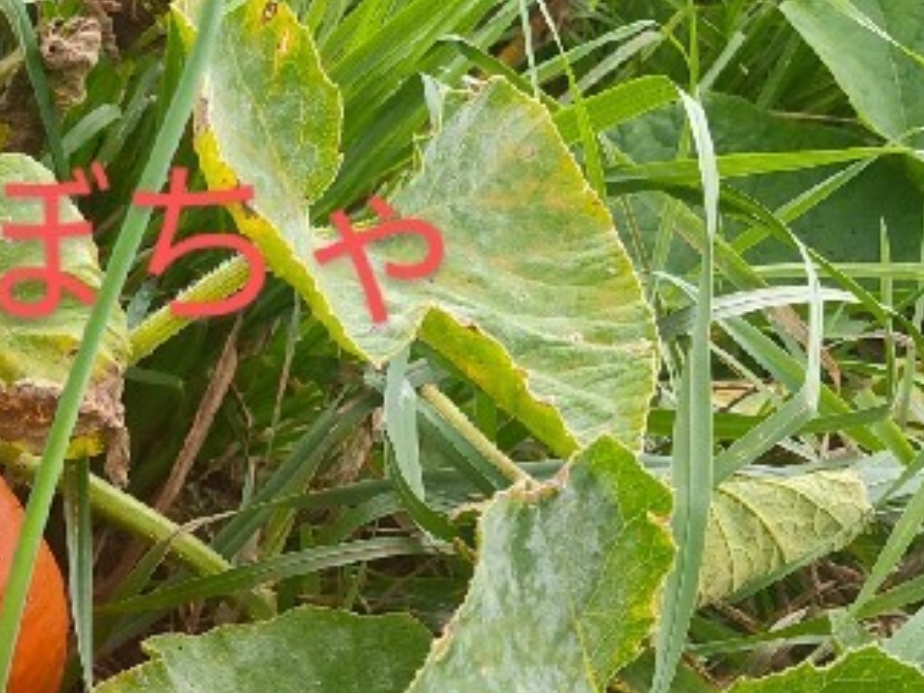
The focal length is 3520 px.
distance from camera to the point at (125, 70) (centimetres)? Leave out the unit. 115.3
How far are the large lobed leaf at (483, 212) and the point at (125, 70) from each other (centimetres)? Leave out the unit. 14.9
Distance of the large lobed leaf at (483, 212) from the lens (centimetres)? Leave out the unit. 106.7
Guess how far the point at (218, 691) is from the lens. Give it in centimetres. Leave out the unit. 103.0
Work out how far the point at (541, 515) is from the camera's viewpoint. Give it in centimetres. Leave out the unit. 94.4
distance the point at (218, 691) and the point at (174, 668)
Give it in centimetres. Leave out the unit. 1.5
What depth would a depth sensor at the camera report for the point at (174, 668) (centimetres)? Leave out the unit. 102.5
